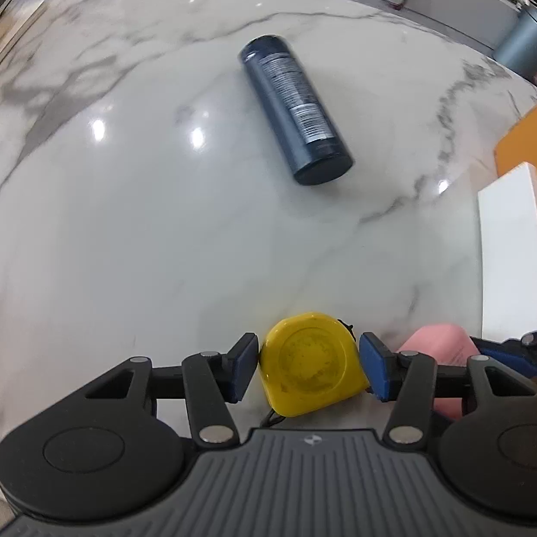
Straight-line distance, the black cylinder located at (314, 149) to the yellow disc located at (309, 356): 11.6 cm.
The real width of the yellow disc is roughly 4.4 cm.
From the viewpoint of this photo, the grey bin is 92.6 cm away.
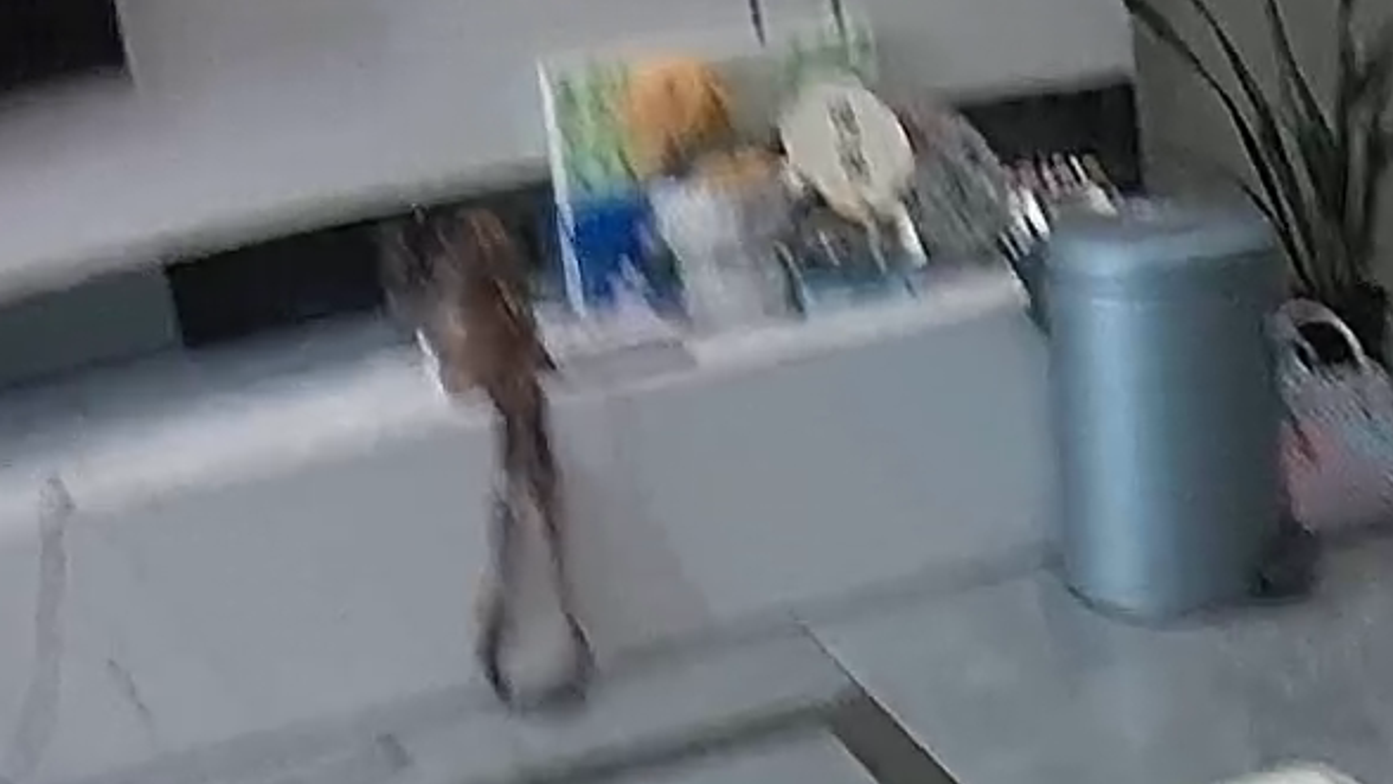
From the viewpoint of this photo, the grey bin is 161.8 cm away.
